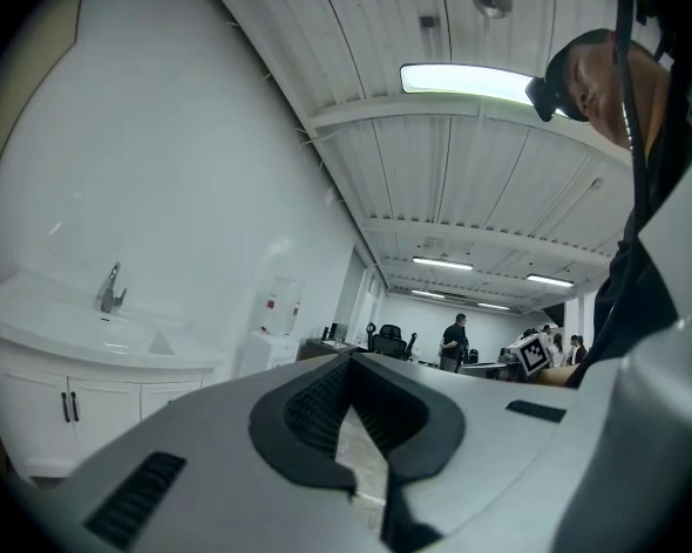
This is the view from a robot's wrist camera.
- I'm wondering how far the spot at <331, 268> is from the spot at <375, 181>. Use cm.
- Approximately 142.6 centimetres.
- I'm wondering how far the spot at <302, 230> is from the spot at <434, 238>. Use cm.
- Approximately 243.8 centimetres.
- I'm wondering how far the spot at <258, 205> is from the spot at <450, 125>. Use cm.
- Approximately 186.9 centimetres.
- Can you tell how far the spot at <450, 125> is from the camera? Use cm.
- Approximately 115.2 centimetres.
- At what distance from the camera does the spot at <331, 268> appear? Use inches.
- Approximately 105.6 inches.
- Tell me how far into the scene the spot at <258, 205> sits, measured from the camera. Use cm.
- Approximately 132.6 centimetres.
